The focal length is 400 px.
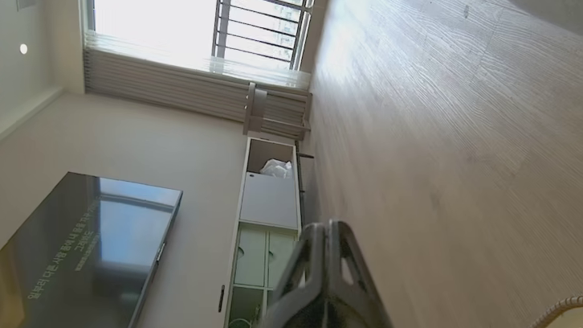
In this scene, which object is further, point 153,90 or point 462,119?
point 153,90

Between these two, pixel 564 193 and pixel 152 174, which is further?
pixel 152 174

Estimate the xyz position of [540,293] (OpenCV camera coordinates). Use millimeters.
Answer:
(394, 206, 594)

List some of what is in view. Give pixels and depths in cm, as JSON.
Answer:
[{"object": "wall-mounted screen", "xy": [67, 259], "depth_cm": 185.5}]

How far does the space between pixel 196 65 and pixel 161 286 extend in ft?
6.443

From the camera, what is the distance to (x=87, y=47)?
10.573ft

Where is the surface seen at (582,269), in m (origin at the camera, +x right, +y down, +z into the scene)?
(0.412, 0.150, 0.524)

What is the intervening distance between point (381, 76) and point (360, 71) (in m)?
0.320

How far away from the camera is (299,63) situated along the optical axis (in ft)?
11.245

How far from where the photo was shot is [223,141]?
3107 mm

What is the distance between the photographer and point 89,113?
3124 millimetres

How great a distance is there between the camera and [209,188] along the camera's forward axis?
2582 millimetres

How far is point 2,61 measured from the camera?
274.7 cm

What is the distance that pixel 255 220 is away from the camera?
6.286 feet

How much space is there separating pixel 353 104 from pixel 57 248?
1.531 m

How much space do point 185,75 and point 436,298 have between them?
284.4 centimetres

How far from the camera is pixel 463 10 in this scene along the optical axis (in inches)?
38.31

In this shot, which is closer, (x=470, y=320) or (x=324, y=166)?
(x=470, y=320)
